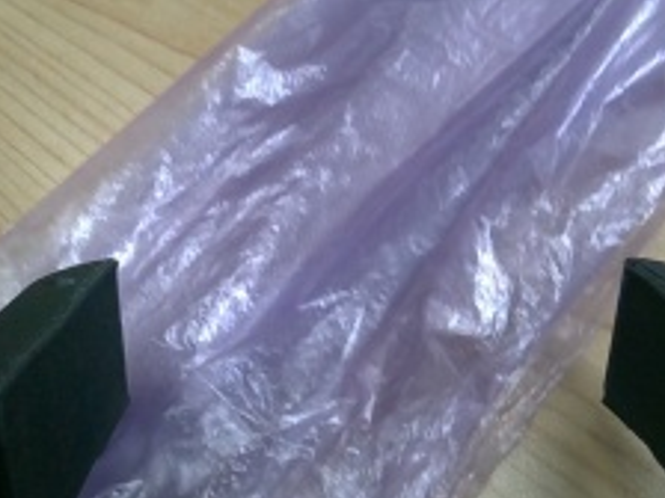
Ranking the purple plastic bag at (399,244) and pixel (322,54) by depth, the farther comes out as pixel (322,54).
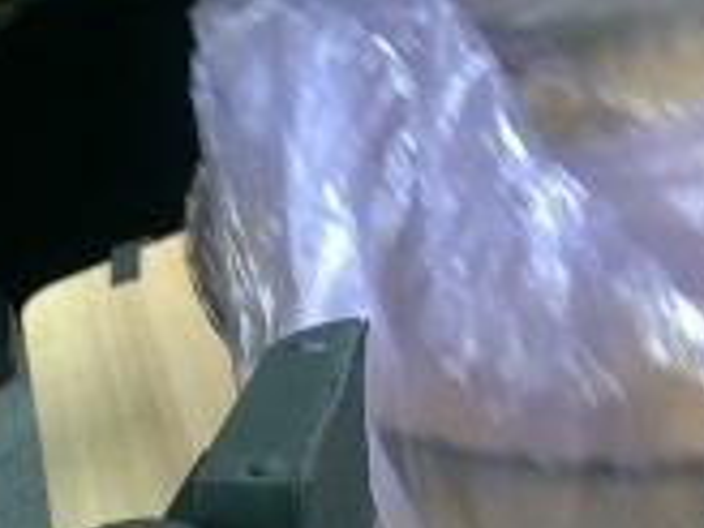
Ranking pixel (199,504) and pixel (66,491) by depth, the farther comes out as pixel (66,491).
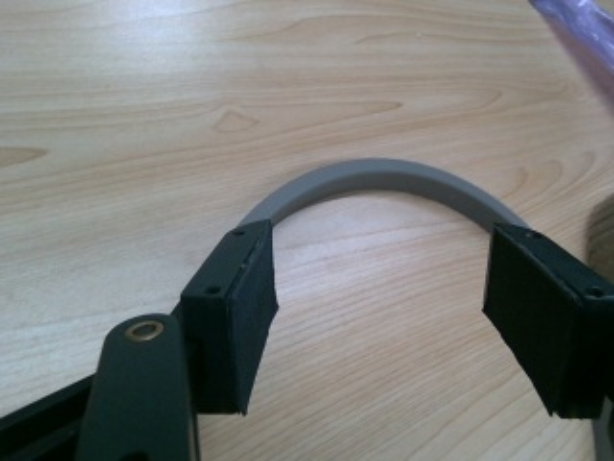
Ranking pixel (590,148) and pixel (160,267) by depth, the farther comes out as pixel (590,148).
